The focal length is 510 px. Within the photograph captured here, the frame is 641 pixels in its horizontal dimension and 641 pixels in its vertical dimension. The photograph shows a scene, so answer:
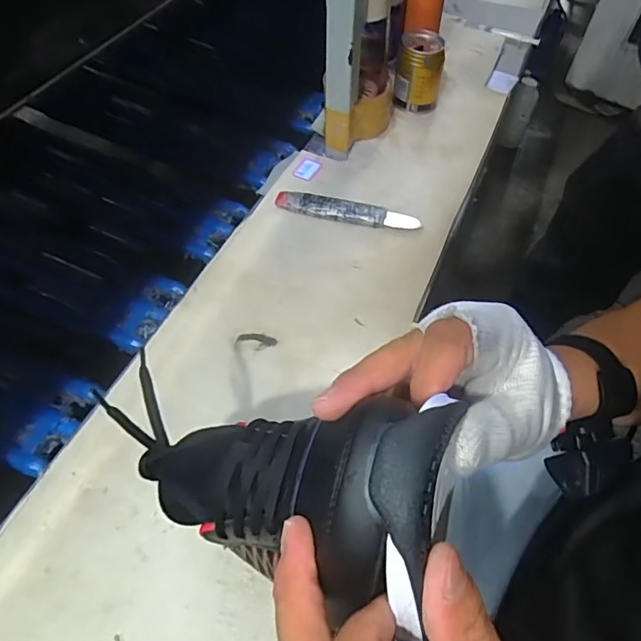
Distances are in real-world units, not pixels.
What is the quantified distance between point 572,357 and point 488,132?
459 mm

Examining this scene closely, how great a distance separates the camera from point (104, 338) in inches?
23.30

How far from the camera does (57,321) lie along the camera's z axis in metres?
0.61

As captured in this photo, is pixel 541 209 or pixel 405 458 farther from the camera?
pixel 541 209

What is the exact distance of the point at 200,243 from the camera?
0.65 metres

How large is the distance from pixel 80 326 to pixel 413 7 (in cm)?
56.5

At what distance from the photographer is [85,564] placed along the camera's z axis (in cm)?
40.7

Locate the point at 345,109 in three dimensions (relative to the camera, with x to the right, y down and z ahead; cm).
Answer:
(3.1, -25.0, 58.1)

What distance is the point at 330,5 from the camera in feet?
1.61

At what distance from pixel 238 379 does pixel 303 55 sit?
1.618ft

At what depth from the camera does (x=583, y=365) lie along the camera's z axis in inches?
12.68

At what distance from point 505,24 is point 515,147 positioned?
79.9 centimetres

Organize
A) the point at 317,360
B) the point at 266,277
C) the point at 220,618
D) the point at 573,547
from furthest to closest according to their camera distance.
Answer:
the point at 266,277 → the point at 317,360 → the point at 220,618 → the point at 573,547

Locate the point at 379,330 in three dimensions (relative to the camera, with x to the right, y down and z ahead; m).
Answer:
(0.062, 0.008, 0.503)

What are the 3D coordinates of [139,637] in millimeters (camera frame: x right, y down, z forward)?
(-119, 213, 383)

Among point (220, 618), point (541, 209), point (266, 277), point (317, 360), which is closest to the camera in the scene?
point (220, 618)

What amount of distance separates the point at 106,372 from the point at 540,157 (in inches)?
62.00

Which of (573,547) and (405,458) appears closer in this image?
(405,458)

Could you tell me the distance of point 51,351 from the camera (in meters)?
0.59

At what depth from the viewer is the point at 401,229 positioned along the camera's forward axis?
55.7 centimetres

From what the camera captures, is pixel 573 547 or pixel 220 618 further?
pixel 220 618

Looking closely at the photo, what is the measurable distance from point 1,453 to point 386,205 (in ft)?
1.48

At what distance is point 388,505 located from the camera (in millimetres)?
178
